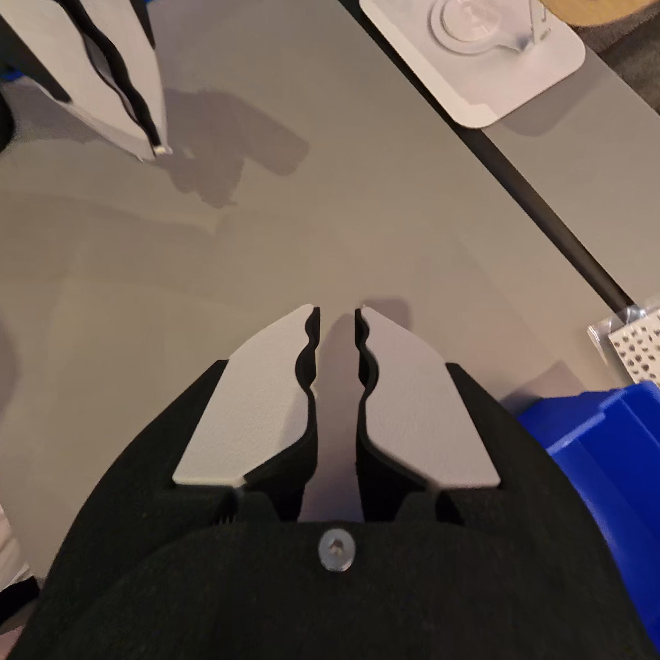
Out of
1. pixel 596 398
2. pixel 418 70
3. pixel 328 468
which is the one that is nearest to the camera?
pixel 596 398

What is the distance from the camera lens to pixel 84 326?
32.3cm

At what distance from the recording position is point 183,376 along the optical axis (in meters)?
0.308

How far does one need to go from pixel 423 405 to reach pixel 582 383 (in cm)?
29.3

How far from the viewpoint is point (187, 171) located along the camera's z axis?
1.131 feet

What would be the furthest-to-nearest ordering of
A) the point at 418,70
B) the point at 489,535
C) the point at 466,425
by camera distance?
the point at 418,70 > the point at 466,425 > the point at 489,535

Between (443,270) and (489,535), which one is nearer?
(489,535)

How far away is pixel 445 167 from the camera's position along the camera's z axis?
32.5 cm

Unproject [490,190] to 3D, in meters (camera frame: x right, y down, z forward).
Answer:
(0.167, -0.144, 0.317)

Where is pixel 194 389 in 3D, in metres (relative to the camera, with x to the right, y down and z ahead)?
(-0.036, 0.016, 0.084)

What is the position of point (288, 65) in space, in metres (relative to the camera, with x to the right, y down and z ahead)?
(-0.046, -0.299, 0.358)

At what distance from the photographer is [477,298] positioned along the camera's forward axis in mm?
300

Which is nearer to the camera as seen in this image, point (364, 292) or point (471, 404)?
point (471, 404)

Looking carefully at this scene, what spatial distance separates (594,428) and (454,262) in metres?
0.184

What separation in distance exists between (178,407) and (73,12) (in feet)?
0.743

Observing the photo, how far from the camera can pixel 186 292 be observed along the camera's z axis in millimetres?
322

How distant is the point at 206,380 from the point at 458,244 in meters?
0.295

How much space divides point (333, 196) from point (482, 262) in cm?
16.6

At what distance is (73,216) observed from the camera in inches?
13.57

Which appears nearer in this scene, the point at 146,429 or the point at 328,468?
the point at 146,429

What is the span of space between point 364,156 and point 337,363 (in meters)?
0.222

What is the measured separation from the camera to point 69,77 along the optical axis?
0.169 metres

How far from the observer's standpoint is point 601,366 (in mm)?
281
